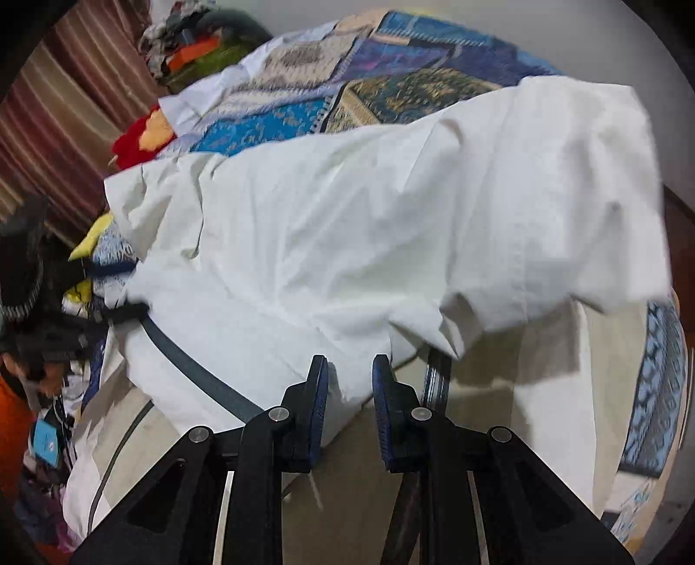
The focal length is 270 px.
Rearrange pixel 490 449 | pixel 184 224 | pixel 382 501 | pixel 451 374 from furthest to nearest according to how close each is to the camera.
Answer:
pixel 184 224, pixel 451 374, pixel 382 501, pixel 490 449

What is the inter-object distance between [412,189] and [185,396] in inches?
6.43

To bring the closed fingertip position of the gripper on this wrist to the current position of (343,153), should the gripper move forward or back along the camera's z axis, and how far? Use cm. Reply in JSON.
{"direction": "forward", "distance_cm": 2.9}

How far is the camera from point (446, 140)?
10.5 centimetres

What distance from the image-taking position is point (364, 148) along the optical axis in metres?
0.15

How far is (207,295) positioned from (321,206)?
0.346 ft

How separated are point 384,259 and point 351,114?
0.698 feet

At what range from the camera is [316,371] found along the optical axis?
4.09 inches

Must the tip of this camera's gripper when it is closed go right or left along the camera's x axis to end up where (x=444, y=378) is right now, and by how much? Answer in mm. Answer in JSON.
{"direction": "right", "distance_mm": 45}

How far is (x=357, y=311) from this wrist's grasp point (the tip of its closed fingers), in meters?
0.03

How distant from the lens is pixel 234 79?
0.47 m

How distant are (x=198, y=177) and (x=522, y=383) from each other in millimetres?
331

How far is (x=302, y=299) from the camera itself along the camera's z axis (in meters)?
0.16

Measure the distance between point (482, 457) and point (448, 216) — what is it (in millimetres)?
95

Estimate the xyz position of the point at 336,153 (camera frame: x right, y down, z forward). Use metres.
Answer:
(-0.009, -0.092, 0.161)

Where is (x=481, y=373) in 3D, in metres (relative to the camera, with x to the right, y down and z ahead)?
(0.065, 0.041, 0.117)

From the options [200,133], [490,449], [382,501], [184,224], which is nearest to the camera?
[490,449]

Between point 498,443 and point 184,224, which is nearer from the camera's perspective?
point 498,443

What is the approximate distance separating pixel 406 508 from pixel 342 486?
0.03 metres

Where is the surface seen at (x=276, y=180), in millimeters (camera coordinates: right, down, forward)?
(-54, -83, 181)

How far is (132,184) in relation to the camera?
0.721 feet

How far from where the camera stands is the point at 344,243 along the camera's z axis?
0.14 metres

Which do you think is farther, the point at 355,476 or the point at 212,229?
the point at 212,229

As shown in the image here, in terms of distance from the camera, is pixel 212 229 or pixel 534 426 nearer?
pixel 534 426

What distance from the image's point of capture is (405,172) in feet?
0.41

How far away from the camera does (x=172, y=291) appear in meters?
0.18

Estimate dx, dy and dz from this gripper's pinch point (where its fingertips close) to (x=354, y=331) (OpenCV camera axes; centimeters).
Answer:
(0.1, -1.7, 0.4)
